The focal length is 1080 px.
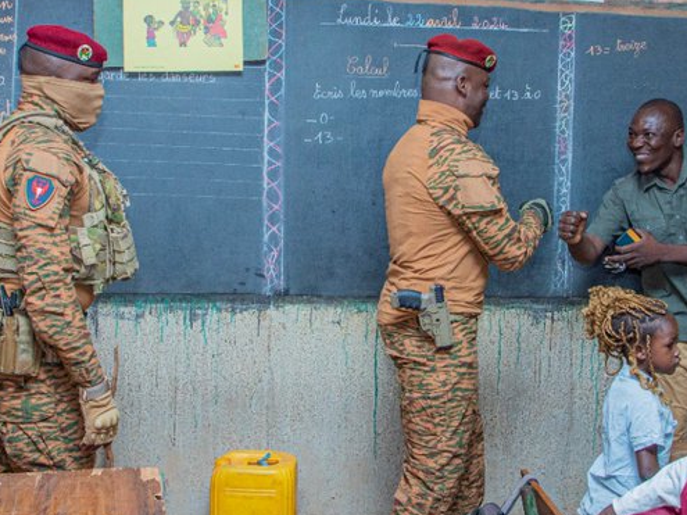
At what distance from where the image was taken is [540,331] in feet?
16.1

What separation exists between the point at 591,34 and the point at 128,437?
2678 mm

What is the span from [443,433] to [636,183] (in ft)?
5.09

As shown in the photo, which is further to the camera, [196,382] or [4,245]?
[196,382]

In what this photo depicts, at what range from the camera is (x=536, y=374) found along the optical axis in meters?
4.90

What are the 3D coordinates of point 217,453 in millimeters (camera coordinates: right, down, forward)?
(-536, 831, 4708)

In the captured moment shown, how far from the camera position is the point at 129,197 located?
453 centimetres

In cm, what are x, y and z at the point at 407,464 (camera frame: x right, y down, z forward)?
(23, 72, 385)

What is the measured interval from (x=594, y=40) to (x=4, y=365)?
2.90m

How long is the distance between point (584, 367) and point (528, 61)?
1.41 m

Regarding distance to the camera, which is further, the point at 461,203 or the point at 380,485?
the point at 380,485

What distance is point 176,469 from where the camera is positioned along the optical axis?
4698 millimetres

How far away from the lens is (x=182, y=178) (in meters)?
4.55

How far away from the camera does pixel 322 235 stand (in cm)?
467

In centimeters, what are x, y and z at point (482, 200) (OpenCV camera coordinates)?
(47, -20, 366)

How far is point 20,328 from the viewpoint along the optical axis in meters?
3.30

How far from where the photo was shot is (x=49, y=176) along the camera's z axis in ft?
10.5

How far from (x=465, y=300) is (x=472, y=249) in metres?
0.18

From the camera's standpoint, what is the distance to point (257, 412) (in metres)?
4.72

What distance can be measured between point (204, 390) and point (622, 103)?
225cm

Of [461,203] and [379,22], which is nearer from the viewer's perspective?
[461,203]
